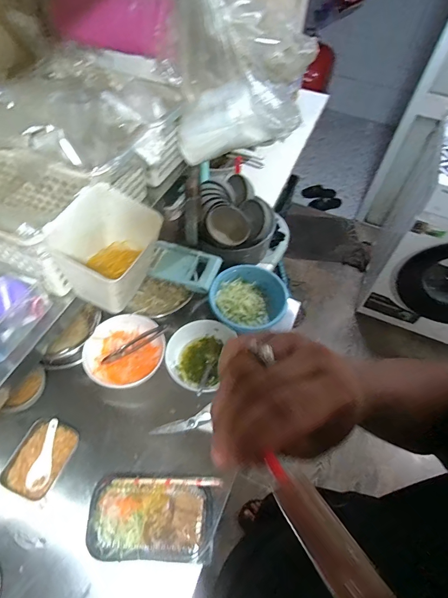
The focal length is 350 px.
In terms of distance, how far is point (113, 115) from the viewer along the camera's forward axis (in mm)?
537

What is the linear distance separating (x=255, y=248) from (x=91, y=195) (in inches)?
23.75

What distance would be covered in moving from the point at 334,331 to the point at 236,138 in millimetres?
1466

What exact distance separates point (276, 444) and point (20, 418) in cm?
78.5

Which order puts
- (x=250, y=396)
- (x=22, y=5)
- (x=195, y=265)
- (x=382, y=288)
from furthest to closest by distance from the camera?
(x=382, y=288), (x=195, y=265), (x=22, y=5), (x=250, y=396)

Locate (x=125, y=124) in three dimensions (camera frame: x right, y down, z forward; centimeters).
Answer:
(-14.9, -26.4, 53.4)

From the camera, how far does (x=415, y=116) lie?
1740 millimetres

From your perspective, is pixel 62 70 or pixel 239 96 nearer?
pixel 239 96

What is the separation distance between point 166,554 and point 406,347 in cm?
164.8

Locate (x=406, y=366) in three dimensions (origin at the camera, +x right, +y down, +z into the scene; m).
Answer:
(0.196, 0.073, 0.379)

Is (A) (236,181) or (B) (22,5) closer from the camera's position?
(B) (22,5)

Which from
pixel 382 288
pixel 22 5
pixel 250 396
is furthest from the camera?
pixel 382 288

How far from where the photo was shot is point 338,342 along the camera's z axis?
1.85 meters

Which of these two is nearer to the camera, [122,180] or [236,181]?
[122,180]

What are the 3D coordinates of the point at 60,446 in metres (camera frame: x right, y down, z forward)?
(-0.328, 0.295, 0.707)

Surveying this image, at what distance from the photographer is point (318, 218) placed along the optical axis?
92.74 inches

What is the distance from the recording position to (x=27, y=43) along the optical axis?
2.080ft

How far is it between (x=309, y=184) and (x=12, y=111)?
2.49m

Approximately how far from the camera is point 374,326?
1907mm

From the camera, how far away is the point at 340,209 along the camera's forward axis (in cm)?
252.5

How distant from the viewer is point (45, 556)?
62.5 cm

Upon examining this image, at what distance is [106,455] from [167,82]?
2.439 feet

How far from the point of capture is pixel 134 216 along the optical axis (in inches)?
18.66
